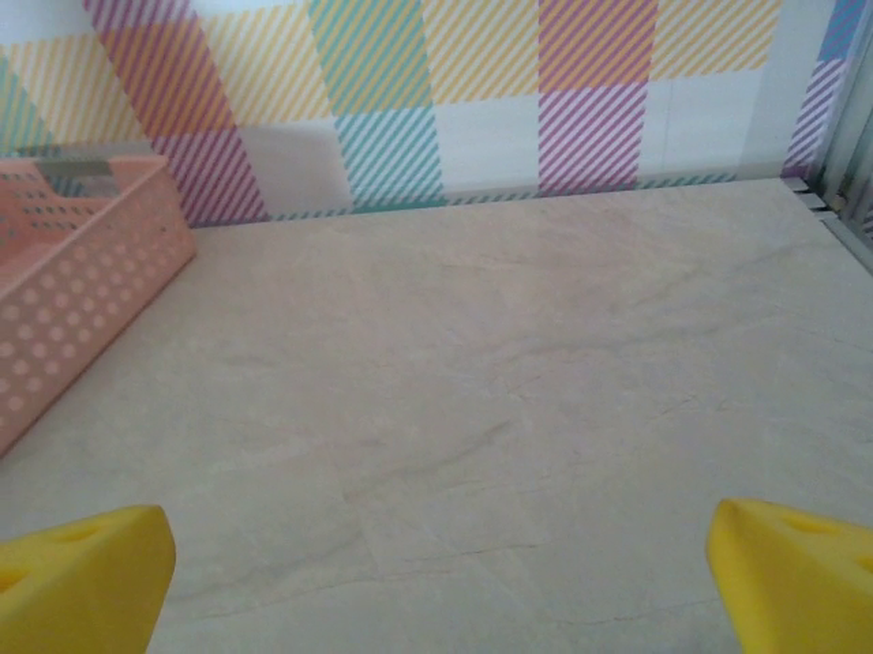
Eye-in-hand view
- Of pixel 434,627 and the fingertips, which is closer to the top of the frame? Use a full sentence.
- The fingertips are closer to the top edge than pixel 434,627.
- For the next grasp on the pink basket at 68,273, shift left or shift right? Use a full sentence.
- To line up with the pink basket at 68,273, the gripper must shift left.
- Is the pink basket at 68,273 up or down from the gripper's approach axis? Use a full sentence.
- In the end effector's frame, the vertical direction toward the pink basket at 68,273 is down.
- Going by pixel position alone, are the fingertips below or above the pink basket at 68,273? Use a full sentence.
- In the camera image, the fingertips are below the pink basket at 68,273.
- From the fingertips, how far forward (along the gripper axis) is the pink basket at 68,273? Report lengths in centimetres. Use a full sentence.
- Along the gripper's pointing direction, the pink basket at 68,273 lies ahead of the fingertips by 25.0 cm.
